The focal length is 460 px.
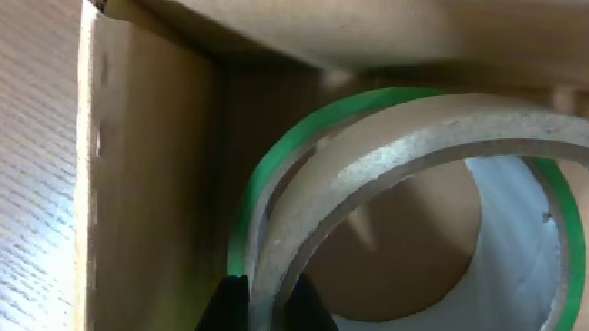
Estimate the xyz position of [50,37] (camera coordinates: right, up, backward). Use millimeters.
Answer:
(-89, 47, -163)

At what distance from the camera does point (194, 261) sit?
136 millimetres

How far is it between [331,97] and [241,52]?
0.043 meters

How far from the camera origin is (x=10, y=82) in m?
0.165

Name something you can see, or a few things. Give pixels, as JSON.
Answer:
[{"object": "green tape roll", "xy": [291, 146]}, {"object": "clear tape roll", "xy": [451, 150]}]

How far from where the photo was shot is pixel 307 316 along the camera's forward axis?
0.074 metres

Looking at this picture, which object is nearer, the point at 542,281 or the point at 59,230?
the point at 542,281

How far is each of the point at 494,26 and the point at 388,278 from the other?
10.9 cm

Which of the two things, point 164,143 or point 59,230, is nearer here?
point 164,143

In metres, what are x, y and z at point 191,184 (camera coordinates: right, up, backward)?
(-0.028, -0.005, -0.126)

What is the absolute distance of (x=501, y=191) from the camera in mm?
155

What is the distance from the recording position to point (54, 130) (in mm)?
167

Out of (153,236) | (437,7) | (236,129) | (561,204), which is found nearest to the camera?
(437,7)

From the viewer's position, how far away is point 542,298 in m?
0.134

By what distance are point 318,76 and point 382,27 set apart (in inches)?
2.70

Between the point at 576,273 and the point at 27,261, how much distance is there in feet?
0.602

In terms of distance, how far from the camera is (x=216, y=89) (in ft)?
0.484

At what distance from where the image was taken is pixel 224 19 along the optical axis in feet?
0.296
